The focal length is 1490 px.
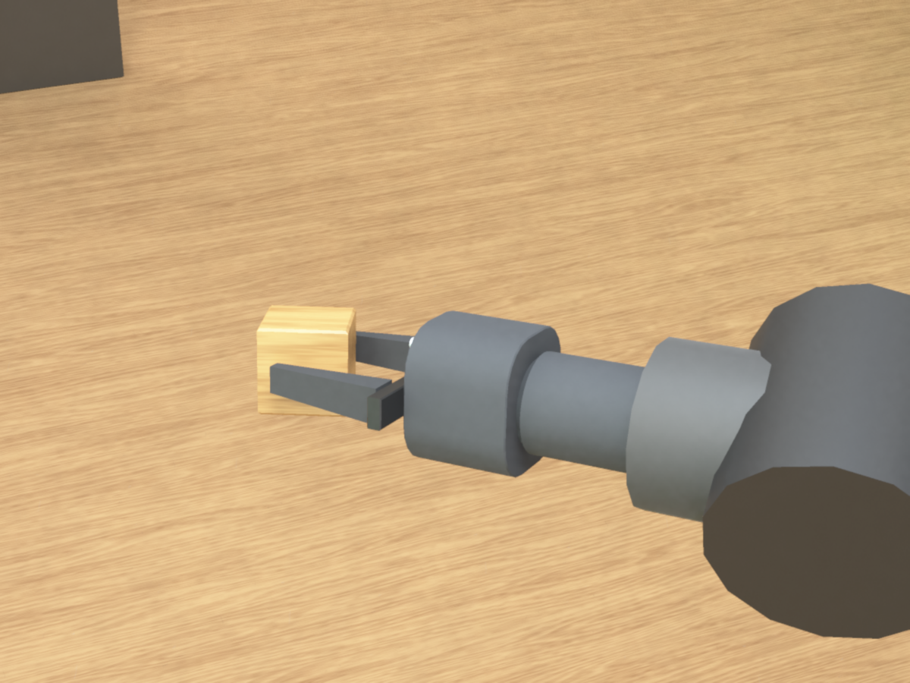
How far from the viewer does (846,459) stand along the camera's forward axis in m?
0.47

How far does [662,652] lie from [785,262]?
74.7 centimetres

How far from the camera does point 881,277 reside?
7.350 ft

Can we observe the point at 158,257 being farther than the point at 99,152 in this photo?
No

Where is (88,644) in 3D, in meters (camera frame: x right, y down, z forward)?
(-0.411, 0.340, 1.677)

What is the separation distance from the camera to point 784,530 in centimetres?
49.1

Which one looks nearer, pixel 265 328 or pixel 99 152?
pixel 265 328

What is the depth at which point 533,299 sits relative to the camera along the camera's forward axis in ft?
7.03

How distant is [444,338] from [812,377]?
140 millimetres

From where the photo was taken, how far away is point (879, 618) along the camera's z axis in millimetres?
504

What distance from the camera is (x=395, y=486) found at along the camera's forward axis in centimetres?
187.5

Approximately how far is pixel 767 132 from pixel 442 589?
3.590ft

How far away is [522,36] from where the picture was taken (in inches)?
103.40

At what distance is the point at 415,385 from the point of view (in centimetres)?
56.6

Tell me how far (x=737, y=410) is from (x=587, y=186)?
185.1cm

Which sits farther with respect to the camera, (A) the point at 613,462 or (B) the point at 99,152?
(B) the point at 99,152

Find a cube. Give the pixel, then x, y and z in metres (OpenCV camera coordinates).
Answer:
(303, 347), at (-0.060, 0.003, 0.597)

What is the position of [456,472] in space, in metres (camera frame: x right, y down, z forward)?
(0.001, 0.166, 1.900)
